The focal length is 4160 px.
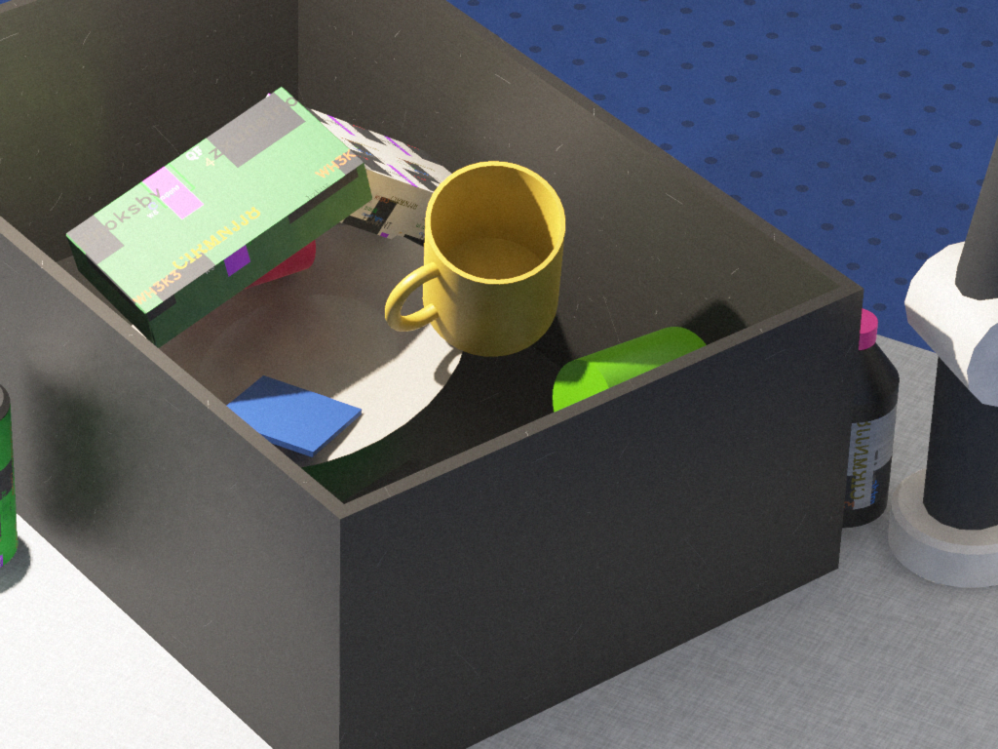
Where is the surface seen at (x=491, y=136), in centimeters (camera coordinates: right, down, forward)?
(-0.5, -16.3, 284.4)

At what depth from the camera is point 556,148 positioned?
2.79 metres

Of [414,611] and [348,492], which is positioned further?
[348,492]

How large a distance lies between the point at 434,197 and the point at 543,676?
0.31m

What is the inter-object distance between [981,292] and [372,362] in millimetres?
401

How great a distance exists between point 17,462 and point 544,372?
387 mm

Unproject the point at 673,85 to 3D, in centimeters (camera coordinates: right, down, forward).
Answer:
(18.2, -30.1, 434.4)

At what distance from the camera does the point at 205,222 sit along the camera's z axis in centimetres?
263.0

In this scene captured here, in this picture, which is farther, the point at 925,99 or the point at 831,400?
the point at 925,99

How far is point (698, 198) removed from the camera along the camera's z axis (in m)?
2.67

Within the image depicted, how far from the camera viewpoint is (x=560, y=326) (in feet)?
9.37

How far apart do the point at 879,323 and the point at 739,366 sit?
4.852ft

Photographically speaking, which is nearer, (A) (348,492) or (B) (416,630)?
(B) (416,630)

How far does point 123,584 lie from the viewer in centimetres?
263.7

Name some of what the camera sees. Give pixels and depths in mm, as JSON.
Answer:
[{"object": "mug", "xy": [487, 260], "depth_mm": 2693}]

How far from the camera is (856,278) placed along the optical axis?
4.06 m

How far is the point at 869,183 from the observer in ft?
13.78

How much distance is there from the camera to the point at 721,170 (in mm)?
4213
